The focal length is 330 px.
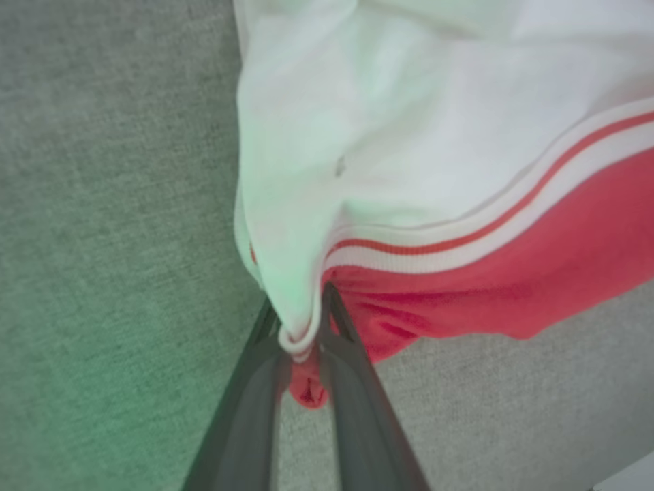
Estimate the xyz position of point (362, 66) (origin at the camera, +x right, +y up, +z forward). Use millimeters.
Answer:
(9, 44, 84)

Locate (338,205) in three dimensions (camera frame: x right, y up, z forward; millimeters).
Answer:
(3, 10, 89)

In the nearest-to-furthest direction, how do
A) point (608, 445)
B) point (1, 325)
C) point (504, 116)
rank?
1. point (1, 325)
2. point (504, 116)
3. point (608, 445)

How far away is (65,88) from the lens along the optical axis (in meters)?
0.066

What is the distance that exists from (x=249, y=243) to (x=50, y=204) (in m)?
0.044

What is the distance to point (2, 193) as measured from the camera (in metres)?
0.065

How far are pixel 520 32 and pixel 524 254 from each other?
67mm

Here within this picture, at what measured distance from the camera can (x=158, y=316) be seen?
7.9 cm

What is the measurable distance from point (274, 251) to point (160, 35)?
54 mm

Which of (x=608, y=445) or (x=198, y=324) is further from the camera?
(x=608, y=445)

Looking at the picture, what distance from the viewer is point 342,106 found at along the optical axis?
85 millimetres

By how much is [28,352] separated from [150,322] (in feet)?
0.092

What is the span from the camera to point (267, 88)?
79 mm

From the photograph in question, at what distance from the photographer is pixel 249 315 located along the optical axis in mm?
87

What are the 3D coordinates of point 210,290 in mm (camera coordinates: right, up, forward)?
(-29, -11, 82)

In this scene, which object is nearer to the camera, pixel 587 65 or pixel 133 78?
pixel 133 78

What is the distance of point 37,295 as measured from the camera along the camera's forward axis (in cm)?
7.0

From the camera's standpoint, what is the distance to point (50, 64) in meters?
0.065

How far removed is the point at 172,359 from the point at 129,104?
61mm

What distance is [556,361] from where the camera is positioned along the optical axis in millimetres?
133

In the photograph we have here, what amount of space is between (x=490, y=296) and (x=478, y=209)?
3.1cm

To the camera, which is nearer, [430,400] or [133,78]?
[133,78]

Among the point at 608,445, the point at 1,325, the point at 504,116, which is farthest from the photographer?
the point at 608,445
